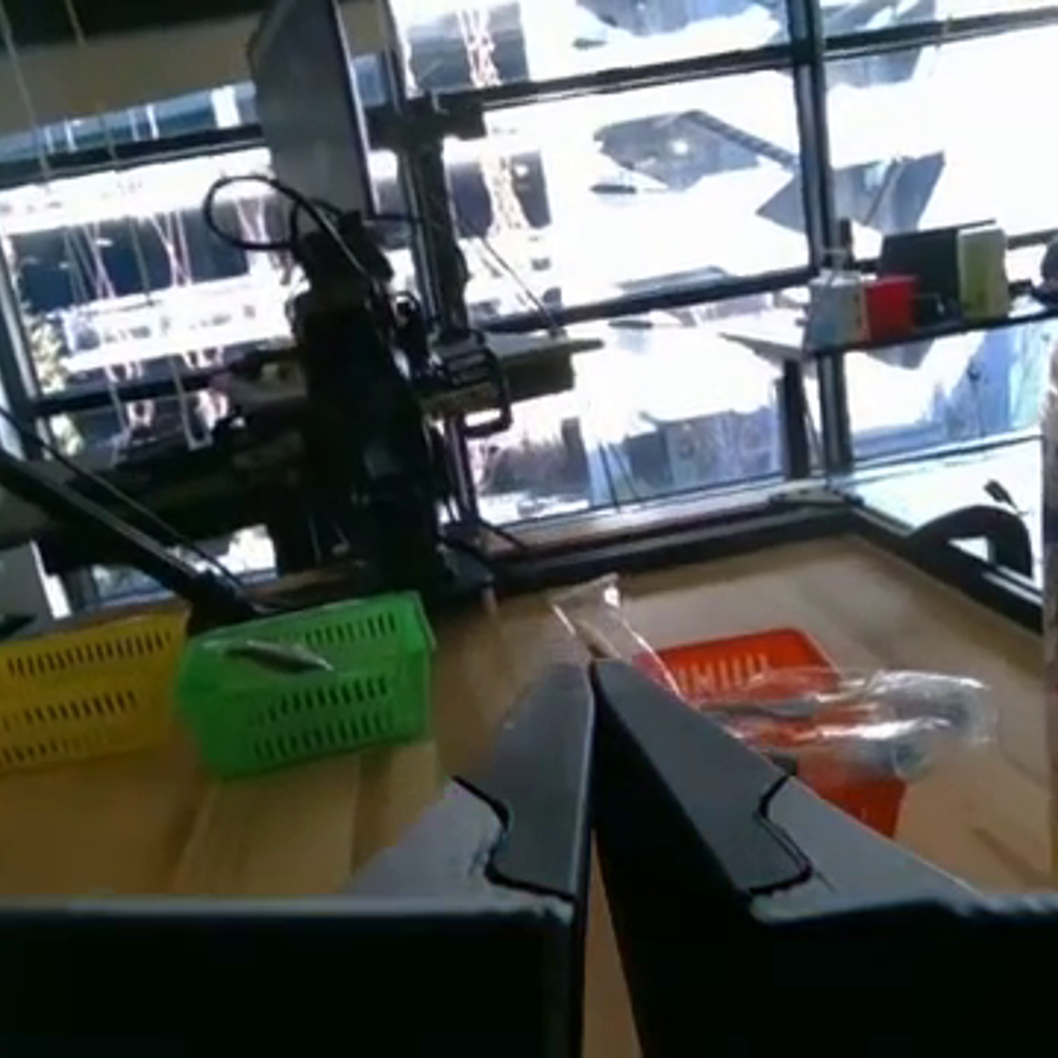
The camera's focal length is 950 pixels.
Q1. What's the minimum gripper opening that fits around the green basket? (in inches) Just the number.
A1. 6

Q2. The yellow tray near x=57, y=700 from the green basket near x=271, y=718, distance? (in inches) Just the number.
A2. 6

